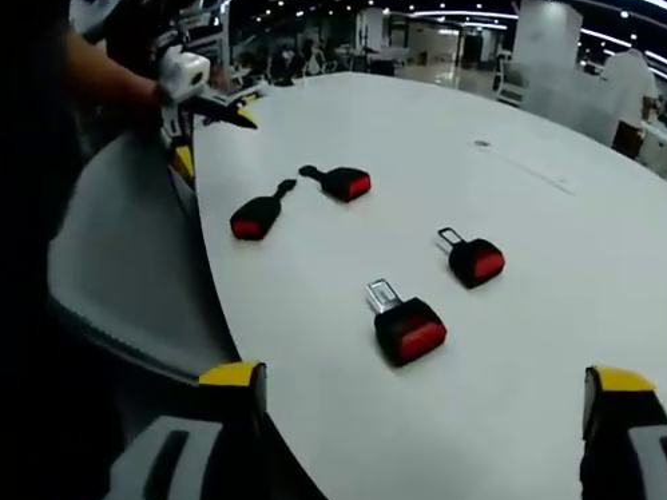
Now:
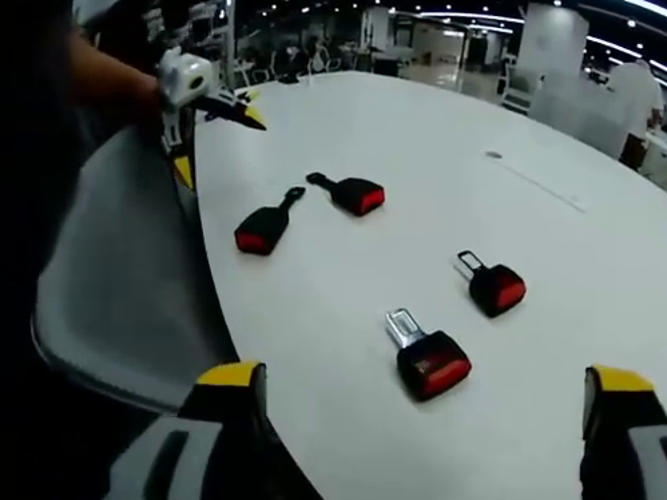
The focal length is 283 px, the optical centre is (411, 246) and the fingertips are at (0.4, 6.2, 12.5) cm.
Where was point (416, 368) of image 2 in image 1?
[392, 332]
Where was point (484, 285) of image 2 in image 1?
[462, 257]
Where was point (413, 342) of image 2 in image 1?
[390, 309]
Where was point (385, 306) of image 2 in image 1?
[367, 279]
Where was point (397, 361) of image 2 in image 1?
[375, 327]
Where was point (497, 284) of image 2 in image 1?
[475, 255]
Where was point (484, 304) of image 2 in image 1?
[462, 275]
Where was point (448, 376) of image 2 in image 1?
[423, 339]
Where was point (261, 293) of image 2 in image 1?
[254, 274]
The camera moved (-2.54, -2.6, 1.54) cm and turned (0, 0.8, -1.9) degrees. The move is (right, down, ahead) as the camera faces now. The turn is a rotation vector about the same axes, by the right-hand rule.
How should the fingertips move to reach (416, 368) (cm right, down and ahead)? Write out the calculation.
In image 1: (392, 332)
Lens distortion: too large to triangulate
Depth by eye ≈ 20.9 cm
Right of the camera ≈ 0.4 cm
Down from the camera ≈ 9.6 cm
Offset = (right, down, depth) − fingertips = (0.4, 9.6, 20.9) − (0.4, 6.2, 12.5) = (0.0, 3.4, 8.4) cm
Between the fingers? no
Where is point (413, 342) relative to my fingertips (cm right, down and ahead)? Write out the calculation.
In image 1: (390, 309)
Lens distortion: too large to triangulate
Depth by eye ≈ 23.3 cm
Right of the camera ≈ 0.2 cm
Down from the camera ≈ 8.2 cm
Offset = (right, down, depth) − fingertips = (0.2, 8.2, 23.3) − (0.4, 6.2, 12.5) = (-0.2, 2.0, 10.8) cm
Between the fingers? no
